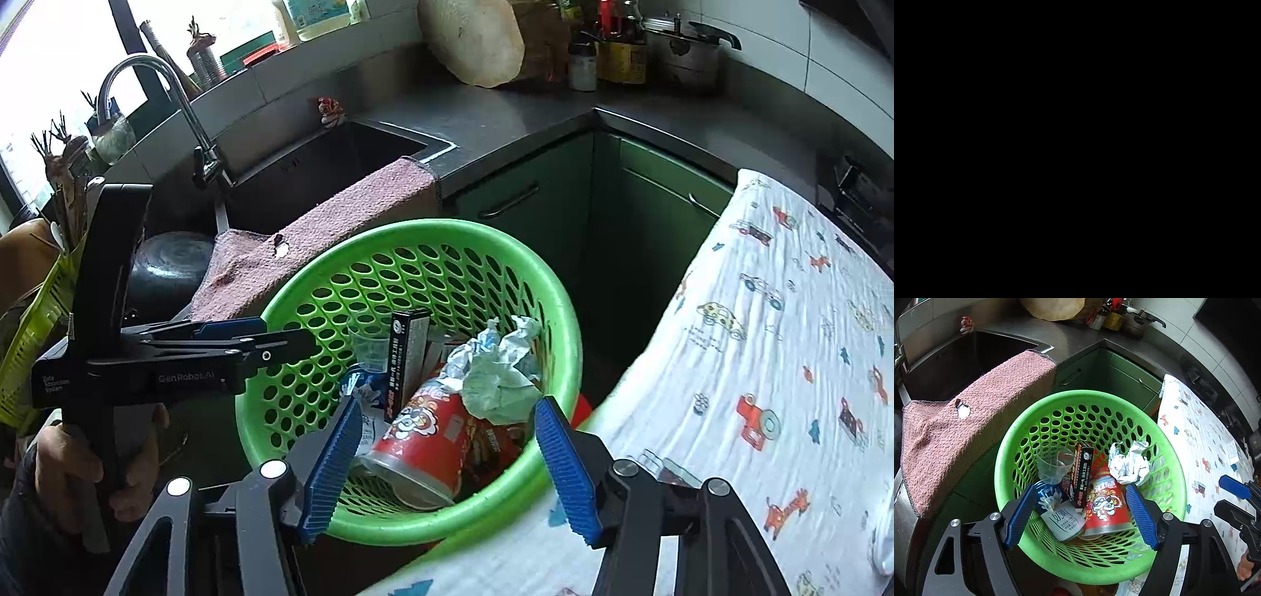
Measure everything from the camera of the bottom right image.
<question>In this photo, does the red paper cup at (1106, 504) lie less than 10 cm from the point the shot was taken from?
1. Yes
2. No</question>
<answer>2.</answer>
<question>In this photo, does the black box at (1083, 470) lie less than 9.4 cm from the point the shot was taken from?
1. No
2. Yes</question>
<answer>1.</answer>
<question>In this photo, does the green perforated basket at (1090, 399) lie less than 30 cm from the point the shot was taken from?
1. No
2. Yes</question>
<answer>2.</answer>
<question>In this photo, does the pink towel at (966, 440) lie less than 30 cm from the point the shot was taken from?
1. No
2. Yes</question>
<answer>2.</answer>
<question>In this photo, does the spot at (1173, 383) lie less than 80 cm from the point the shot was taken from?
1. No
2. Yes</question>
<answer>2.</answer>
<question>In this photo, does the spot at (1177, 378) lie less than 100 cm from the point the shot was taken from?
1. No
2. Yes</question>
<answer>2.</answer>
